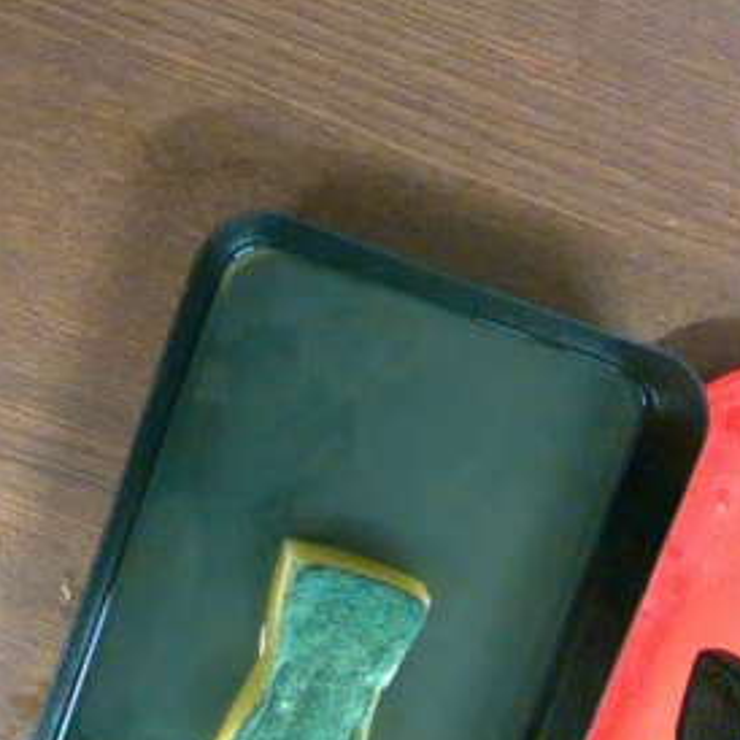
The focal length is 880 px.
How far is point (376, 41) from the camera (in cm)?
34.2
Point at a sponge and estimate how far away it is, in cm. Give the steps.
Position in the image: (320, 681)
Endpoints: (254, 661), (376, 705)
Size in pixels = √((376 - 254)² + (705 - 661)²) = 130 px
Actual size ≈ 4.8 cm
Depth = focal length · actual size / size in pixels = 880 · 4.8 / 130 = 32.5 cm
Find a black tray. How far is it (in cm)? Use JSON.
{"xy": [198, 395], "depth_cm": 34.2}
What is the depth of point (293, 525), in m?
0.344
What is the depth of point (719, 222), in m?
0.344
